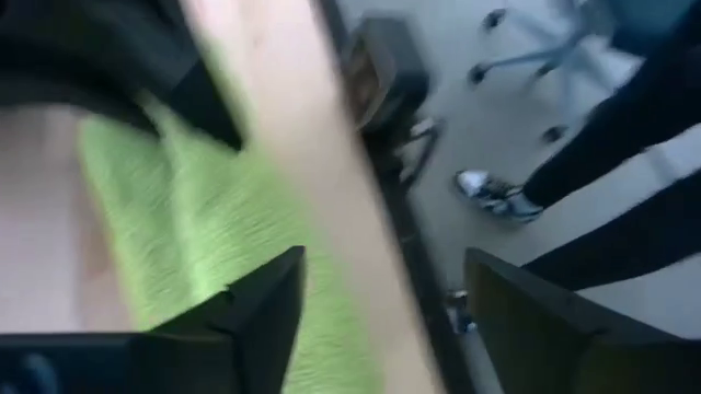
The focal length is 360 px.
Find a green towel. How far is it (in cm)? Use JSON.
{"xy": [205, 217], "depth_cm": 17.2}
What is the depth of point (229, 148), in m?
0.168
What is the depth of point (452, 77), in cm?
125.2
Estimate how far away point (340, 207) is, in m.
0.193
